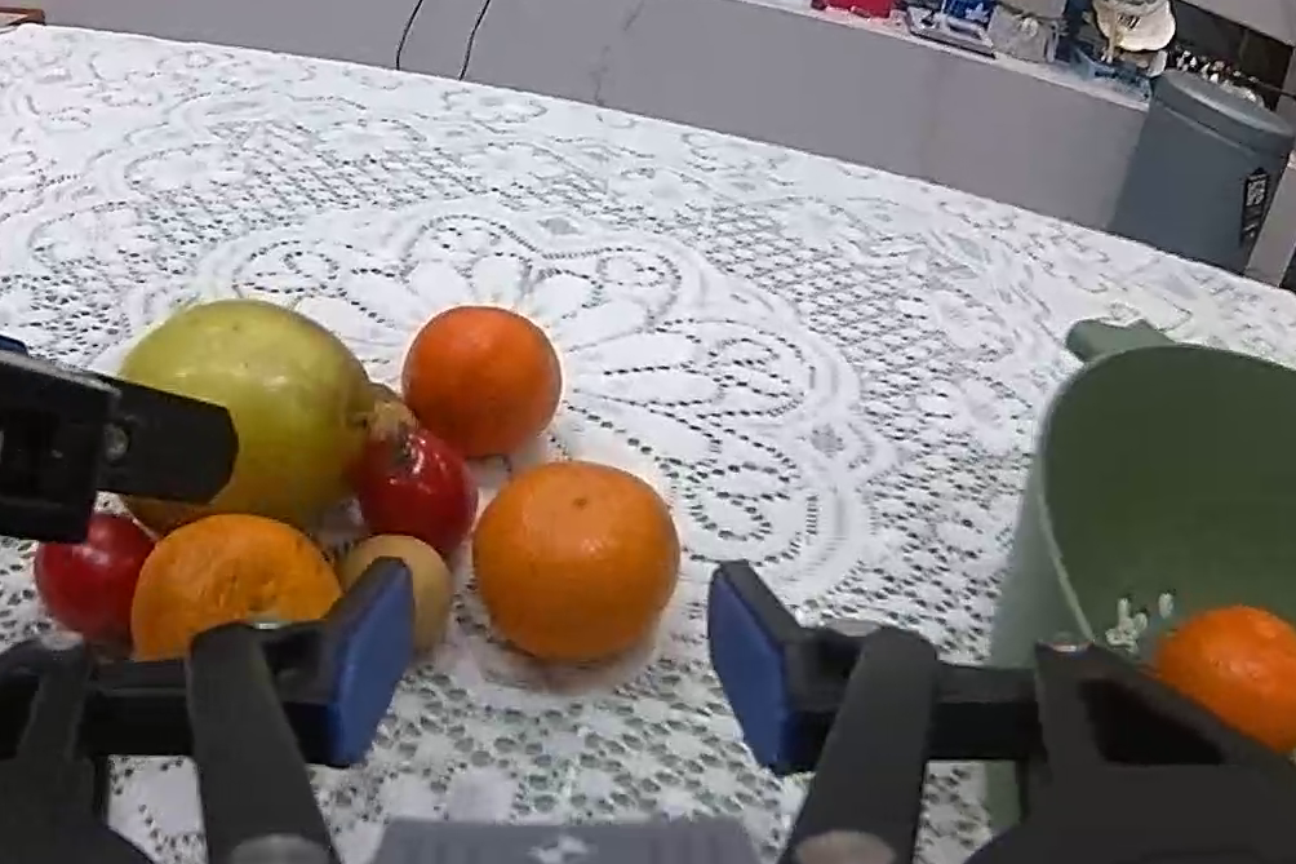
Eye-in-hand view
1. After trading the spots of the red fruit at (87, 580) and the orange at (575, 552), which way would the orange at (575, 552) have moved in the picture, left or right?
left
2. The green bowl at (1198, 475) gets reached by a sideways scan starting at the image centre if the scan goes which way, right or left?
right
